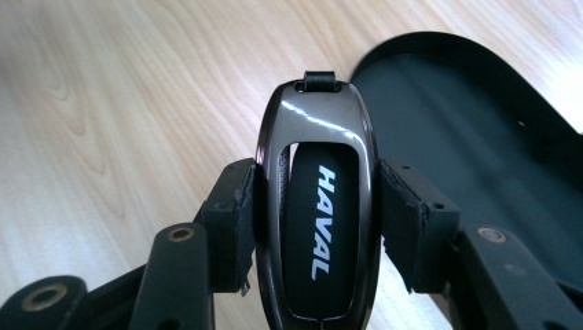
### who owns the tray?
there's no way to tell from the photo who owns the tray.

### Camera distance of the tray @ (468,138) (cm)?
Approximately 25.2 centimetres

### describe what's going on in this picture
a black two-fingered gripper is holding a shiny dark grey key fob with "HAVAL" written on it in white. it's over a light wood-grain surface, and there's a black tray with rounded corners on the right.

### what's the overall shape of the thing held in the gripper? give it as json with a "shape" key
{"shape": "elongated oval"}

